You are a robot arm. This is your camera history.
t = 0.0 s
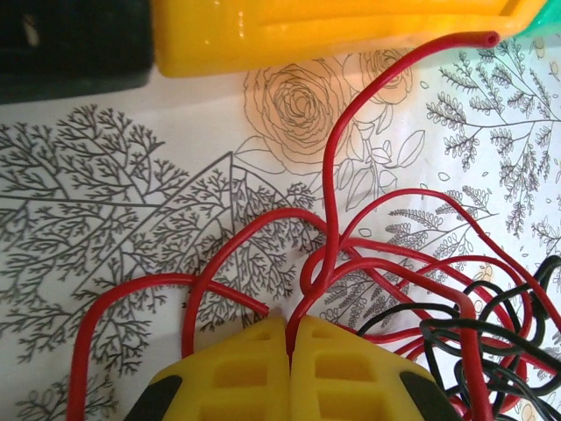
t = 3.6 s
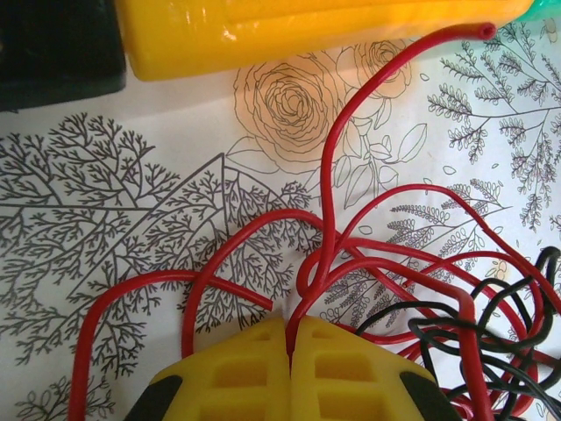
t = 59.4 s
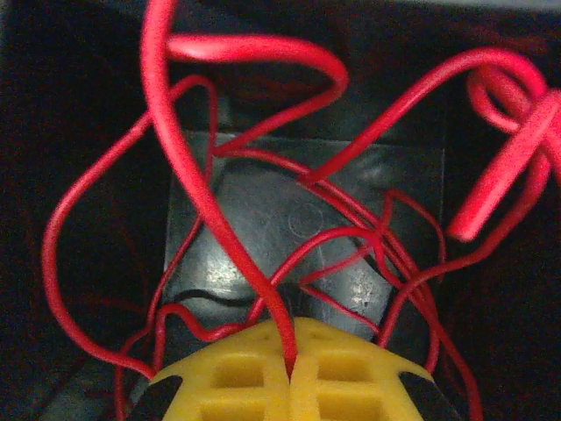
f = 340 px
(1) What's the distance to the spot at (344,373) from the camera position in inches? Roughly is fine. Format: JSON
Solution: {"result_in": 3}
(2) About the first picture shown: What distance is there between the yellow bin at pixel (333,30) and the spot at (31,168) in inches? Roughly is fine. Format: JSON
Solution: {"result_in": 3}
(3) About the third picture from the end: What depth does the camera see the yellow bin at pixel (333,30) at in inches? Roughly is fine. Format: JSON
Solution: {"result_in": 3}
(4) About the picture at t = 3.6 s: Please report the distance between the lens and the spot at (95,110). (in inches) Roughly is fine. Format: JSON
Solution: {"result_in": 3}
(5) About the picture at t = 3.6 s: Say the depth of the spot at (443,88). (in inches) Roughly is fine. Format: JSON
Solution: {"result_in": 5}
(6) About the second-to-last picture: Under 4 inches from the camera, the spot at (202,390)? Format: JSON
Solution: {"result": true}
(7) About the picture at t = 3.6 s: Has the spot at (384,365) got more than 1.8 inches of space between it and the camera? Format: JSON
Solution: {"result": true}
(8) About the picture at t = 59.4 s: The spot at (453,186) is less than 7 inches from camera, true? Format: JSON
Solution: {"result": true}
